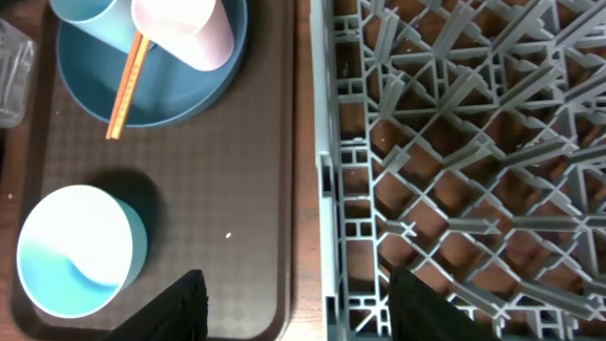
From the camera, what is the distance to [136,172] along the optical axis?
0.36 metres

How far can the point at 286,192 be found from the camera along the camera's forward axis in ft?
1.08

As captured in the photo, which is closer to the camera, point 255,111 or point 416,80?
point 416,80

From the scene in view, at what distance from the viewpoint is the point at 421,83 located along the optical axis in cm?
32.5

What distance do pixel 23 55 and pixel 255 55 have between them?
27.2 cm

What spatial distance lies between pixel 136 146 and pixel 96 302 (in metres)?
0.16

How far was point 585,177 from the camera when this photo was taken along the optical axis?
0.30 m

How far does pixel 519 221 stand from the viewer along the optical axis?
0.940ft

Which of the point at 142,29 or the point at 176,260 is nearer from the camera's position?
the point at 142,29

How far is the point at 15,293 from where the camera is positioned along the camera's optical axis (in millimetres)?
345

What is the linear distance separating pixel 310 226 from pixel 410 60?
18.3 cm

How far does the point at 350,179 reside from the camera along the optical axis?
32.6cm

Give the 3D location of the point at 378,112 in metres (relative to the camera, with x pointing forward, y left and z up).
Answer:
(0.324, -0.071, 0.054)

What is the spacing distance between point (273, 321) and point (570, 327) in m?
0.25

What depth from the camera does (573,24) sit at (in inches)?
11.17

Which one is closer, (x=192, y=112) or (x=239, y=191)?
(x=192, y=112)

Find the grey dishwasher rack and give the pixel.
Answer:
(483, 143)

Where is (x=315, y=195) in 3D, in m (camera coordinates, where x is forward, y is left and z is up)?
(0.332, -0.012, -0.024)
